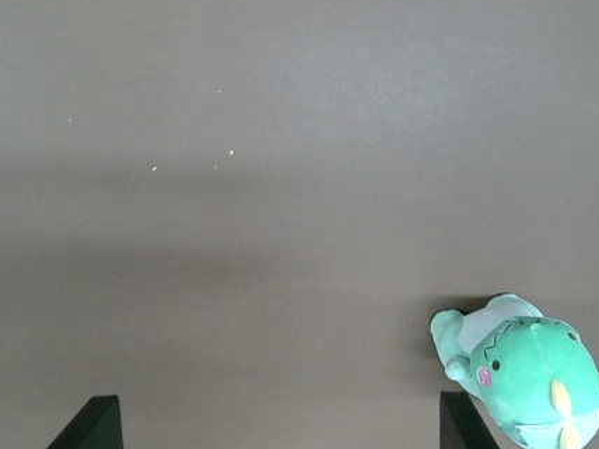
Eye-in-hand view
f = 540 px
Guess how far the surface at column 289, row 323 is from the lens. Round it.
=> Depth: 60 cm.
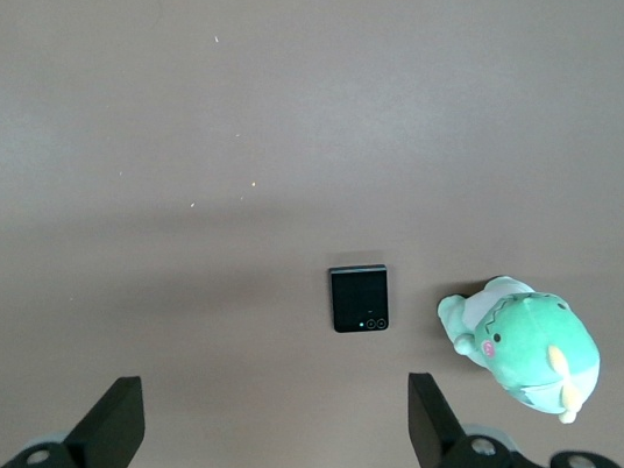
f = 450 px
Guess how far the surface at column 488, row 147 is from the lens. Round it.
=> Depth: 55 cm.
